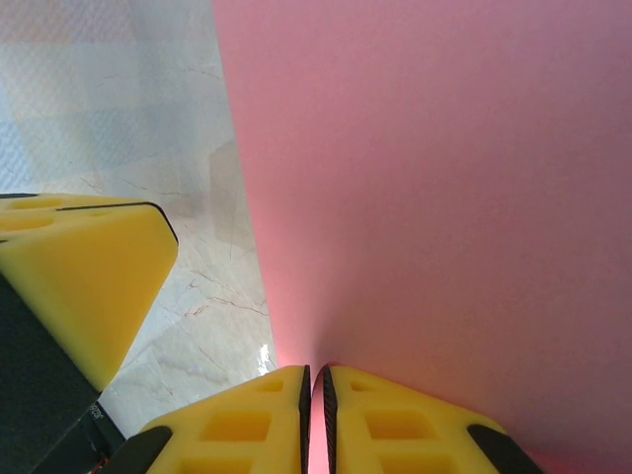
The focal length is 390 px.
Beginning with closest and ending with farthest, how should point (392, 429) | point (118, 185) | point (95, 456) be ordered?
point (392, 429), point (118, 185), point (95, 456)

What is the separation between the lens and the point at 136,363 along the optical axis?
0.704ft

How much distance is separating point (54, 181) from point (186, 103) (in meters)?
0.14

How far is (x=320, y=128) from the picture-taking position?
0.228 ft

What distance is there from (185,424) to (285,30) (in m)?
0.07

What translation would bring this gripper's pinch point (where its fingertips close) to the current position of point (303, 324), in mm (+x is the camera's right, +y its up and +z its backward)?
(-3, 15, 0)

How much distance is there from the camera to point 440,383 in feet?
0.23

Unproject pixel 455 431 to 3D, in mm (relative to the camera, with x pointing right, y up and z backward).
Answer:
(23, -30, -60)

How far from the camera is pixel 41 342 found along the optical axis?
2.76 inches

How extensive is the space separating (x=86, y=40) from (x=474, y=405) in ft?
0.47

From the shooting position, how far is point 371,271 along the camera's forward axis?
73 millimetres

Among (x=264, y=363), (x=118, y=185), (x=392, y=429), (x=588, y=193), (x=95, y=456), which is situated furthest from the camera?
(x=95, y=456)

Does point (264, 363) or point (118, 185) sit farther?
point (118, 185)

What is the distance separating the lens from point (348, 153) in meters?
0.07

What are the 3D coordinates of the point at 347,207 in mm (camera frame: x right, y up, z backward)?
(7, 6, -72)

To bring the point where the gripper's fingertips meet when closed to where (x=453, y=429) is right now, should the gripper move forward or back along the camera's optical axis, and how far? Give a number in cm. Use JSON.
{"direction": "back", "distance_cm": 3.2}

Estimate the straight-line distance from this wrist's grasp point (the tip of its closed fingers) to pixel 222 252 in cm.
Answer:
4.3

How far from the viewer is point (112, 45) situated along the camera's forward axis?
0.361ft

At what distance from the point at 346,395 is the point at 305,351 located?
0.082 feet

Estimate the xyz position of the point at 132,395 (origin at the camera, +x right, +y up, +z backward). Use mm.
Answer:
(-115, -101, -248)

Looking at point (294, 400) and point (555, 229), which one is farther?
point (294, 400)

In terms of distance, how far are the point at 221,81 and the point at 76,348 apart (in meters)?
0.06

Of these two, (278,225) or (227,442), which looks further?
(278,225)

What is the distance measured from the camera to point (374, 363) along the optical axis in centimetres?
8.0

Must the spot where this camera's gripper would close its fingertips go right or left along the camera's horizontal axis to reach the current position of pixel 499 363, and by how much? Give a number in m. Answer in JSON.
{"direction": "right", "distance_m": 0.028}

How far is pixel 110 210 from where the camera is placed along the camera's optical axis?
0.09 meters

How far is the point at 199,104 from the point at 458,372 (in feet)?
0.26
